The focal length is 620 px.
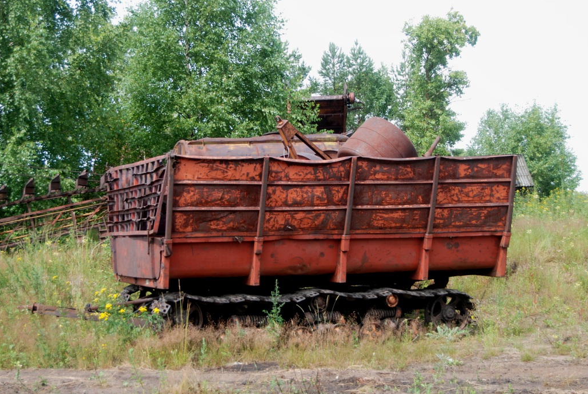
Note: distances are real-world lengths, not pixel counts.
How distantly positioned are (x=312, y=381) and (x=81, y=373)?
7.68 feet

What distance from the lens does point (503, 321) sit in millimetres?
9078

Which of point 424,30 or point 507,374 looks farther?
point 424,30

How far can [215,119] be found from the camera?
1971cm

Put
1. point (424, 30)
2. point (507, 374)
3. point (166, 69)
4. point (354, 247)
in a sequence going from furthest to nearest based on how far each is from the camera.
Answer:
point (424, 30), point (166, 69), point (354, 247), point (507, 374)

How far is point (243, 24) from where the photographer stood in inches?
878

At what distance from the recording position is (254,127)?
2043cm

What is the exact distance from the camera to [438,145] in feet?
141

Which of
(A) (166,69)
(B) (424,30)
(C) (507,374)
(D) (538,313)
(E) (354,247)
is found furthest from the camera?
(B) (424,30)

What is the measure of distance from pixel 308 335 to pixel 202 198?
80.7 inches

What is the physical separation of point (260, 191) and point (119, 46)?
53.5 feet

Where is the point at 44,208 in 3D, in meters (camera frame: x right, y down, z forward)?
(-7.54, 0.34, 18.45)

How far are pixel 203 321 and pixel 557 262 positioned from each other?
8.28 meters

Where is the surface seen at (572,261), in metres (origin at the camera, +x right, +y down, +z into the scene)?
(5.62, 1.30, 12.60)

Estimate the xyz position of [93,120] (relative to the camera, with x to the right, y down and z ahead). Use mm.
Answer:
(-7208, -2732, 21922)

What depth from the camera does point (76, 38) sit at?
2054cm

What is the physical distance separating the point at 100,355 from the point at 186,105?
14.4 meters

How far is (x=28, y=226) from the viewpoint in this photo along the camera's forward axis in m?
16.0

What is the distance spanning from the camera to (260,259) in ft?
24.9

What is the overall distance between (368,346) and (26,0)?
16705mm

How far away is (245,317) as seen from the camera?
7.71m

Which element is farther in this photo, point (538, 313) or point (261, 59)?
point (261, 59)

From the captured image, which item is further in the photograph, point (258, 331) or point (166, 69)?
point (166, 69)
